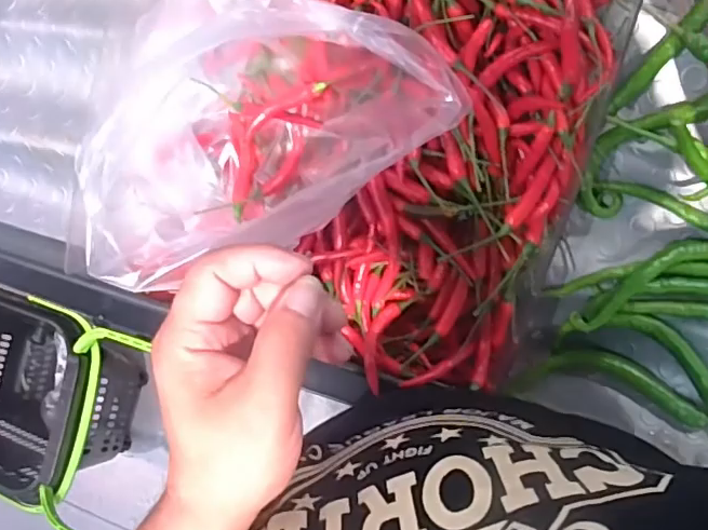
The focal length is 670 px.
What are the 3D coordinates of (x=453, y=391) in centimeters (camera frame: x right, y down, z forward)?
(8.1, 10.3, 53.2)

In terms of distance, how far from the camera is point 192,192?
1.719ft

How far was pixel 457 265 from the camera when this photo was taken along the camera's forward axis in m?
0.50

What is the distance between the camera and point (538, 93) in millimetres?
456

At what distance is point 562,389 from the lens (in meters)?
0.55

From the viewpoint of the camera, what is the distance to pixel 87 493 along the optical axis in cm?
107.8

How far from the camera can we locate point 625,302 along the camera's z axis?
49.0 cm

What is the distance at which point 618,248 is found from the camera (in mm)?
513

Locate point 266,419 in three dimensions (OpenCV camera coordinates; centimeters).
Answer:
(-3.8, 6.5, 27.7)

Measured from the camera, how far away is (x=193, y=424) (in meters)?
0.28

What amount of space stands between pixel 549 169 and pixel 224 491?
313 millimetres

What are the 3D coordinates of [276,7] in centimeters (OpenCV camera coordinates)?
(-4.8, -15.6, 37.9)

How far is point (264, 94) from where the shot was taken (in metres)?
0.54
